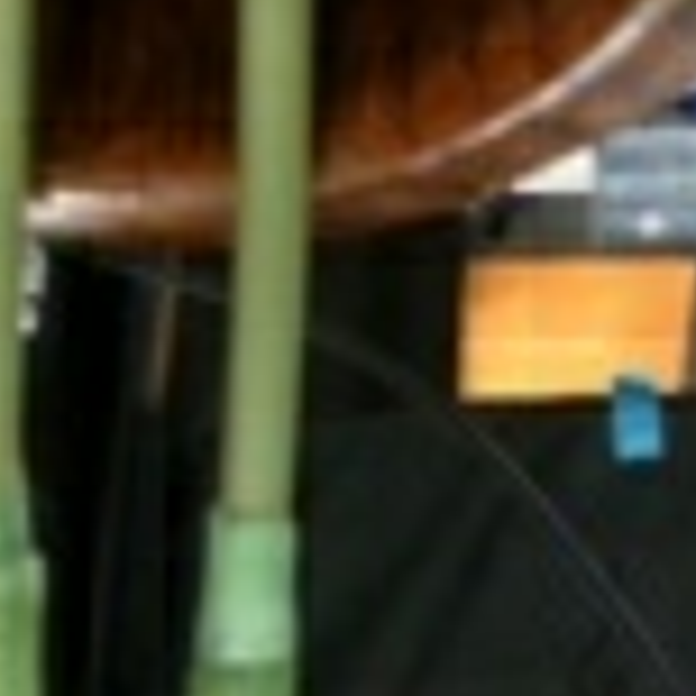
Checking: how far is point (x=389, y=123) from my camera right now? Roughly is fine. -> 0.09 m
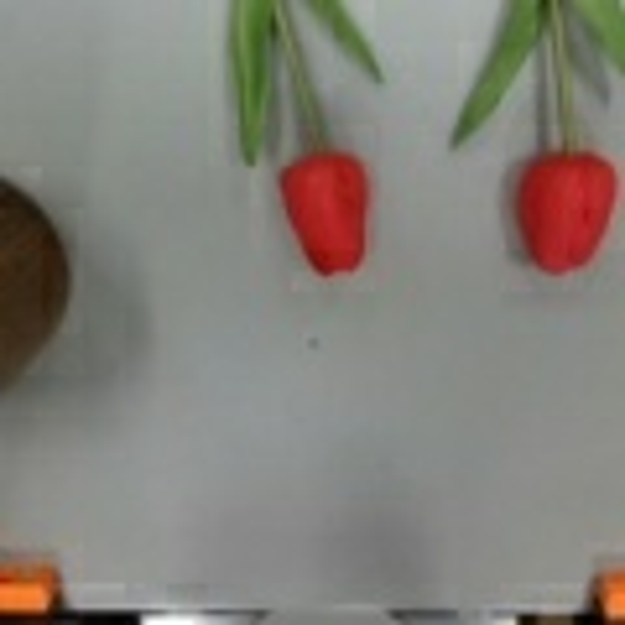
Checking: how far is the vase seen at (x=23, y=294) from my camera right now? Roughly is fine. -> 0.28 m
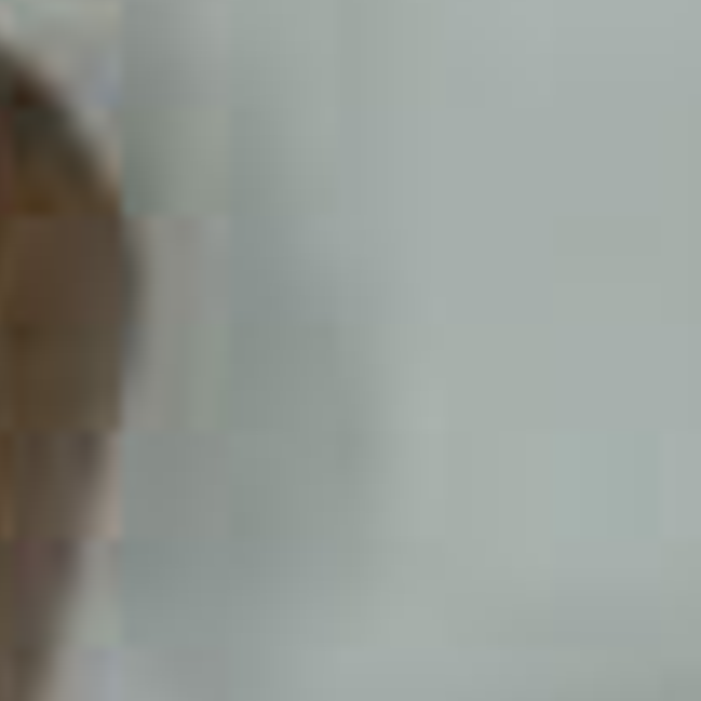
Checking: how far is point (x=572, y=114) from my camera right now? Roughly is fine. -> 0.30 m
